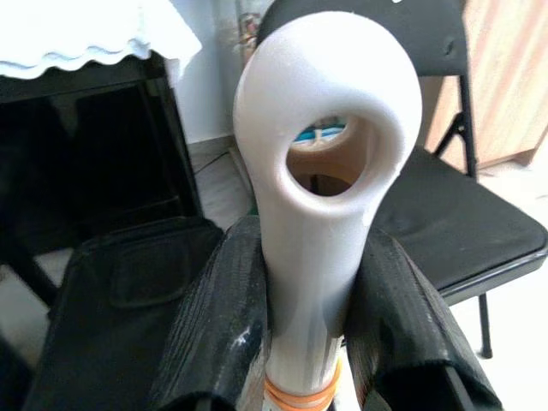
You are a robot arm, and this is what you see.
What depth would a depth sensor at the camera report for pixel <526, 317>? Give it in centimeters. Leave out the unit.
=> 91.9
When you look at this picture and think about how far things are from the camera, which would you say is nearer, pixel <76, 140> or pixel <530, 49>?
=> pixel <76, 140>
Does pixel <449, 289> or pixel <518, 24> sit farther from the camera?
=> pixel <518, 24>
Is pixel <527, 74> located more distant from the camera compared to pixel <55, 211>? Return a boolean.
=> true
